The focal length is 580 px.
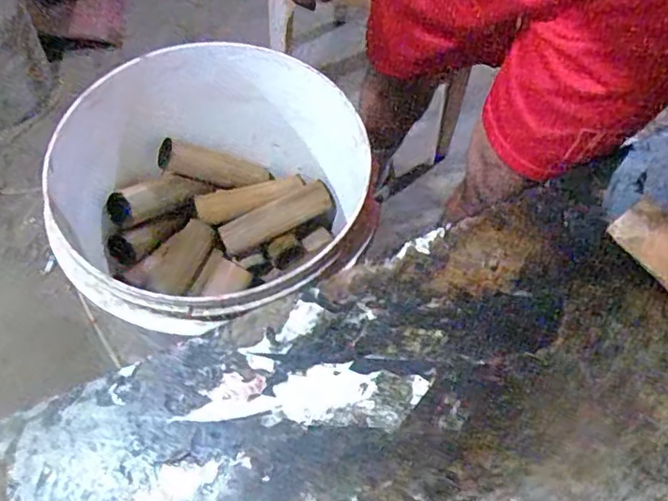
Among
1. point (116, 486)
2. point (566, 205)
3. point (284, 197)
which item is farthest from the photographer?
point (284, 197)

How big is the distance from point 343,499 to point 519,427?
0.547ft

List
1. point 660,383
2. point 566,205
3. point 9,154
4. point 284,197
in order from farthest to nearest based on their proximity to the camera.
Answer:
point 9,154
point 284,197
point 566,205
point 660,383

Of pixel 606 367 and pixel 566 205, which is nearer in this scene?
pixel 606 367

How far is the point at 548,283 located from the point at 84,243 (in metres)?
0.58

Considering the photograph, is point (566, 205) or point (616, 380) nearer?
point (616, 380)

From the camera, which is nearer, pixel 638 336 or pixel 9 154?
pixel 638 336

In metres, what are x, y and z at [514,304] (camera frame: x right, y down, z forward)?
(0.172, 0.052, 0.565)

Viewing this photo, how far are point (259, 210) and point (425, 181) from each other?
46.7cm

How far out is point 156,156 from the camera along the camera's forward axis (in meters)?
0.86

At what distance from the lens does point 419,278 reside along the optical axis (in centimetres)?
57.4

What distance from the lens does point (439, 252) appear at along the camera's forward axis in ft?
1.92

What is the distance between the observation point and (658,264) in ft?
1.78

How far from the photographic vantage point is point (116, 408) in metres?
0.50

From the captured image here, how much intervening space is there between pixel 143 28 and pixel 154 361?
93.8 centimetres

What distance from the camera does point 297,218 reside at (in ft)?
3.06

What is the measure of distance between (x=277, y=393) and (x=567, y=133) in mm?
376

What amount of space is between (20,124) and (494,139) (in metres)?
1.00

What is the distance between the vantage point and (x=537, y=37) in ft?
1.87

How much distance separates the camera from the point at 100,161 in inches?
30.15

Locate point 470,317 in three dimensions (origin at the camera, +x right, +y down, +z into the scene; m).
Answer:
(0.128, 0.065, 0.557)

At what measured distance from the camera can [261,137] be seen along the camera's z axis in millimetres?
902

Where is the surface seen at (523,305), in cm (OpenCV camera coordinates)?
(18.0, 5.4, 56.6)
